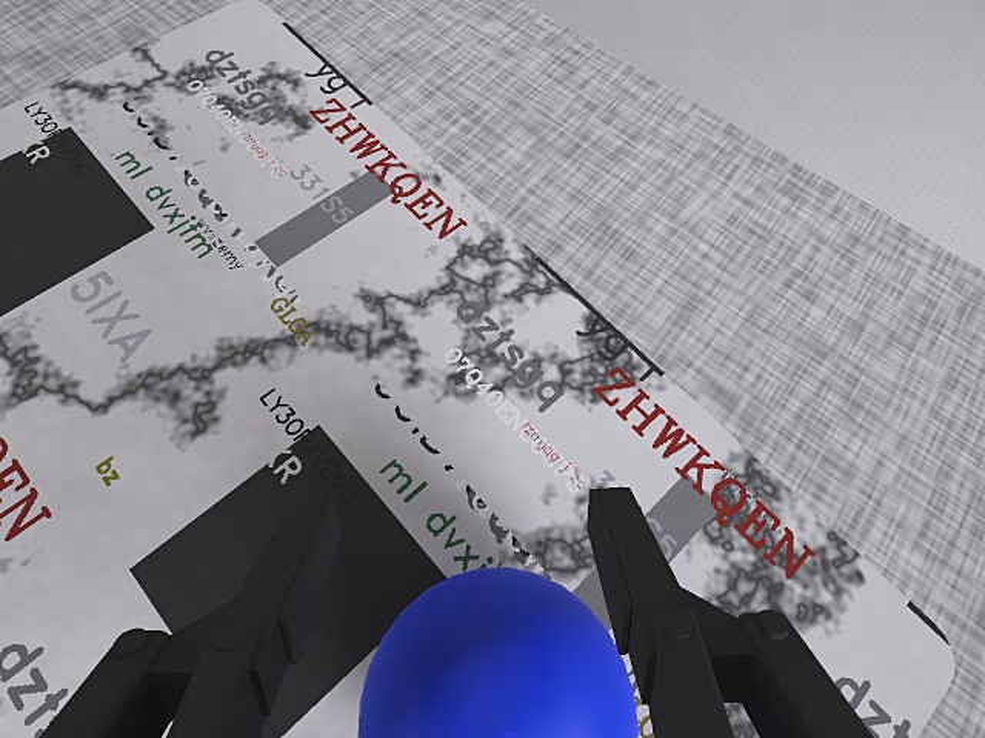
> In the wrist view, how should the gripper be shifted to sit in line with the ball? (Unit: millimeters) Just the number. Positive means right and up.
7, -21
> In the wrist view, how should the gripper be shifted to sit in line with the surface at column 80, row 349? (Unit: millimeters) Just the number. Use signs: + is right and up.
-140, 4
> In the wrist view, how should the gripper be shifted to sit in line with the surface at column 779, row 560? (Unit: millimeters) Just the number. Use signs: + is right and up.
104, -56
> After a 35mm push forward along its pointing axis, is the end effector still shy of the surface at column 80, row 349?
Yes
